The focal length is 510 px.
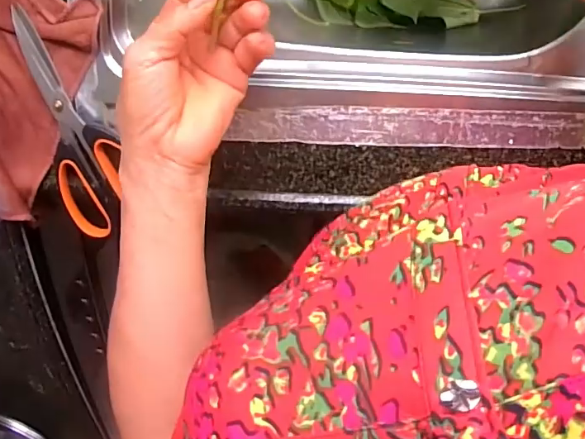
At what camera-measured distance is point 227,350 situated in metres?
0.183

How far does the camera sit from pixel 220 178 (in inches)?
14.79

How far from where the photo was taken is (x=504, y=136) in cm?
33.9

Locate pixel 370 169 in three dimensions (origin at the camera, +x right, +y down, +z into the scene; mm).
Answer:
(56, -36, 362)

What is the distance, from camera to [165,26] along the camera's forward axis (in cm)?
24.8

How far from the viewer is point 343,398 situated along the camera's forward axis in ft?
0.533

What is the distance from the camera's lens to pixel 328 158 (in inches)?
14.27

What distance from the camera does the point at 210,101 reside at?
0.922 ft

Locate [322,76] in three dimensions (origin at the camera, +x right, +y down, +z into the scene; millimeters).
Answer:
(20, -99, 343)

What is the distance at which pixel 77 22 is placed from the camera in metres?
0.321

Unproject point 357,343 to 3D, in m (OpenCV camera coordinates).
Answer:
(0.021, 0.043, 0.172)

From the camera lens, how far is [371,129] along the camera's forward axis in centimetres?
34.7

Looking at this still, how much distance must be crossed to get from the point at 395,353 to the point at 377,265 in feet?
0.136
